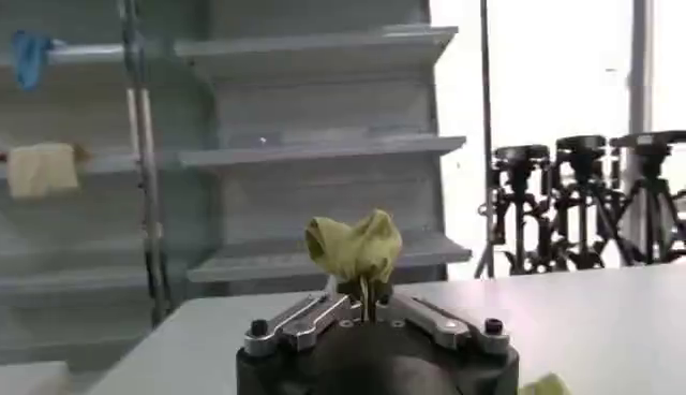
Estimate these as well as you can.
Query: Between the surface at (34, 337) and the surface at (489, 205), what's the distance? Report lengths in cm.
Result: ~179.3 centimetres
Query: How far does the surface at (324, 94) lie from the point of view of this shot? Report lengths in cm.
Result: ~145.6 centimetres
Query: How far is the surface at (466, 251) beyond the surface at (644, 289) as seen from the camera? Report lengths in cm.
Result: ~55.2 centimetres
Query: How far off is the surface at (565, 294) from whoever took this picture? Report lengths in cm.
Result: ~57.7 centimetres
